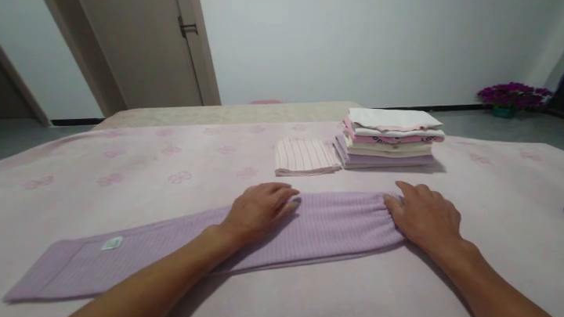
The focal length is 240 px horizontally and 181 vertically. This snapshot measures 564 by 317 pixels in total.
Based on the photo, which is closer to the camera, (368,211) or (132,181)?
(368,211)

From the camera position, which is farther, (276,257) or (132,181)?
(132,181)

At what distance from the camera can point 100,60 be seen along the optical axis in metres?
1.80

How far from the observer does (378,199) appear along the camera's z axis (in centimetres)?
46.1

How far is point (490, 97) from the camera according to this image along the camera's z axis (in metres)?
1.93

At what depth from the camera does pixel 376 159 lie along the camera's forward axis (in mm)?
555

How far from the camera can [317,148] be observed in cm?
63.2

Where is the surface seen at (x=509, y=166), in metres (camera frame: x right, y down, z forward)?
(0.566, 0.026, 0.574)

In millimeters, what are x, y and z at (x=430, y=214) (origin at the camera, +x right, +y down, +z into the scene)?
(222, 109, 371)

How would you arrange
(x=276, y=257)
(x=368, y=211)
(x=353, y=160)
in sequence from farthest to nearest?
(x=353, y=160) → (x=368, y=211) → (x=276, y=257)

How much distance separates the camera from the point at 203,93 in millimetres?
2099

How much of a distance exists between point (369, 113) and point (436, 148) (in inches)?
11.65

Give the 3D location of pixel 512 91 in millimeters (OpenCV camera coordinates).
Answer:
(2016, -767, 1862)

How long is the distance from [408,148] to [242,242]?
0.40 metres

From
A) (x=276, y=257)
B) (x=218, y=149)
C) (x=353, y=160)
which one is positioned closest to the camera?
(x=276, y=257)

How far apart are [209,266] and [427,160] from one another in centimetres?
50.7

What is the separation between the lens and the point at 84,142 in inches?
31.31

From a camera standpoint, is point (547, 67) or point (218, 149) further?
point (547, 67)

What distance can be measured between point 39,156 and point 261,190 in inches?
27.53

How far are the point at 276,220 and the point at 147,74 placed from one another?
7.071 ft

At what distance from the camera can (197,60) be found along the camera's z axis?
1.81 m

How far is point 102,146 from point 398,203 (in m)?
0.81

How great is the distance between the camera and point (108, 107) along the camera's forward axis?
2.07 meters
